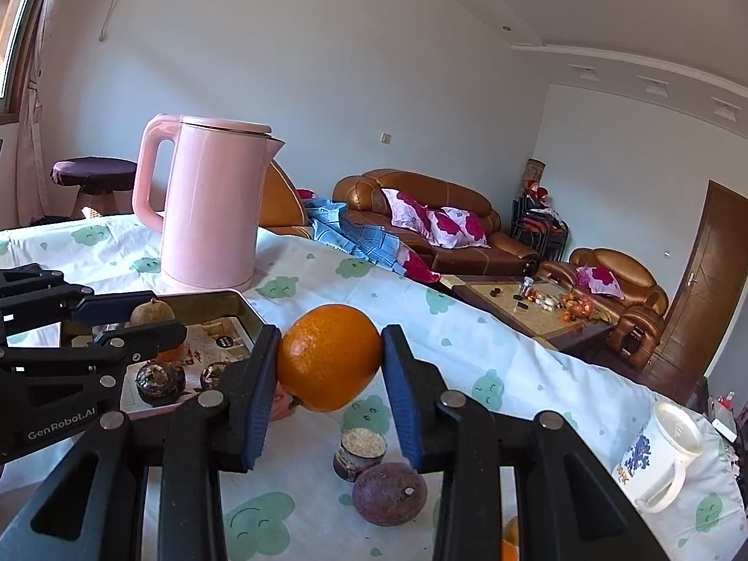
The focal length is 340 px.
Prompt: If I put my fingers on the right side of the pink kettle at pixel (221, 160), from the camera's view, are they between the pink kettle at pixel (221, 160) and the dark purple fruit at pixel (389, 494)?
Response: yes

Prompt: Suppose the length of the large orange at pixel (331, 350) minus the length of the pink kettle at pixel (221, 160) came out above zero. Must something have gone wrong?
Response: yes

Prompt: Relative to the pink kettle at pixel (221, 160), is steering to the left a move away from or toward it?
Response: toward

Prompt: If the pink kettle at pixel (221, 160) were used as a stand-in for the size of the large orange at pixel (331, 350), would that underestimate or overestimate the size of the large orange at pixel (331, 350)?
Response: overestimate

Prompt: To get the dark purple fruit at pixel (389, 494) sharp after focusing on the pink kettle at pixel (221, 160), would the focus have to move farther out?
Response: no

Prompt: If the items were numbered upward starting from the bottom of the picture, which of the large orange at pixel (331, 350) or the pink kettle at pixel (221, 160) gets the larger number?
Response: the pink kettle

